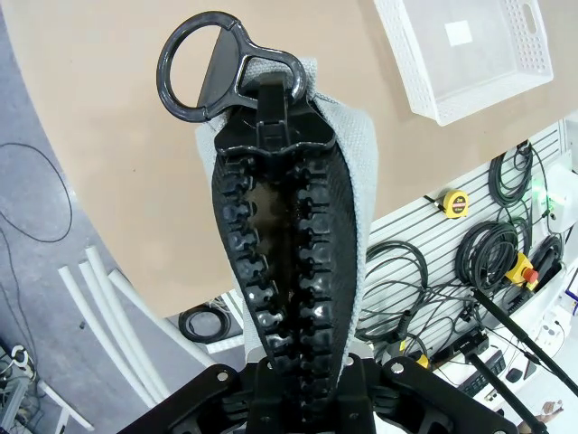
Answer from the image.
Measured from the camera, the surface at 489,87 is 16.0 inches away.
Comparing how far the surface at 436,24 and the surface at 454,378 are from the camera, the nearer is the surface at 436,24.
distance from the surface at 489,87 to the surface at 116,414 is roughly 93.7 inches
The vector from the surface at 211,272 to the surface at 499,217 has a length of 28.1 inches.
